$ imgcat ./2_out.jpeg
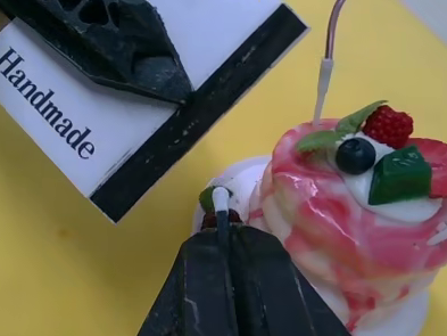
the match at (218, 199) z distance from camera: 10.5 cm.
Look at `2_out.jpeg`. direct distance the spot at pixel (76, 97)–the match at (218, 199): 5.8 cm.
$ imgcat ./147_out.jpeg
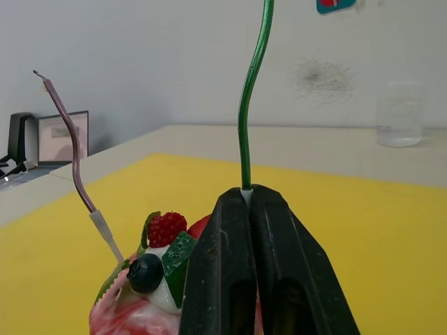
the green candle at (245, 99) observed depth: 9.1 cm.
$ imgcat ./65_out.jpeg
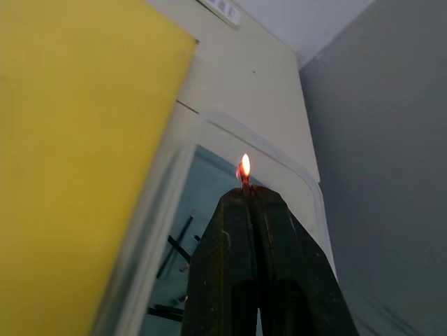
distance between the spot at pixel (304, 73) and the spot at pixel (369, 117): 25.1 cm.
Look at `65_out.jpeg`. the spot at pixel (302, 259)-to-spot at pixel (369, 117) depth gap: 38.6 cm.
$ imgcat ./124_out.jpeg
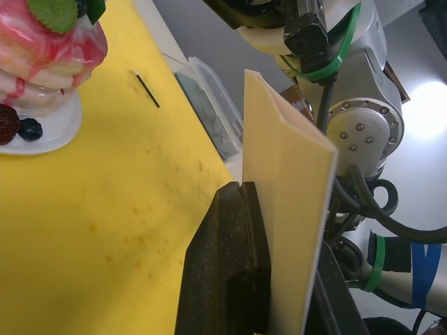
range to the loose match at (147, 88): 34.8 cm.
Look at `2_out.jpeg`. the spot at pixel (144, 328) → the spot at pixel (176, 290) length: 0.9 cm.
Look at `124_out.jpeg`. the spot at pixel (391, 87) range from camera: 18.7 cm.
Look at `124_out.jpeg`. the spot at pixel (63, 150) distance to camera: 18.9 cm.
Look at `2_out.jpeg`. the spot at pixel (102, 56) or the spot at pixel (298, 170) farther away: The spot at pixel (298, 170).
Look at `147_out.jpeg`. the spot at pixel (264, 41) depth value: 8.6 cm.
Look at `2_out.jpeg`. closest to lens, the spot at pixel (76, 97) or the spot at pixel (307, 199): The spot at pixel (76, 97).
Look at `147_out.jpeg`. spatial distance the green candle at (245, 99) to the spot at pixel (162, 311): 8.3 cm.
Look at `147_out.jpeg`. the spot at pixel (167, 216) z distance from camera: 12.9 cm.
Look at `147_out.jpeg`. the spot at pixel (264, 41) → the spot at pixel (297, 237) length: 6.0 cm.
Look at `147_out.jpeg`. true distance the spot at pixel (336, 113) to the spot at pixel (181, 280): 54.7 cm.
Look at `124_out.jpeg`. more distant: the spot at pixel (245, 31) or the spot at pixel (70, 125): The spot at pixel (70, 125).
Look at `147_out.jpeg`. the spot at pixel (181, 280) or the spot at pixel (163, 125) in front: The spot at pixel (181, 280).
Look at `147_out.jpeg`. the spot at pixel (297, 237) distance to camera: 6.7 cm.
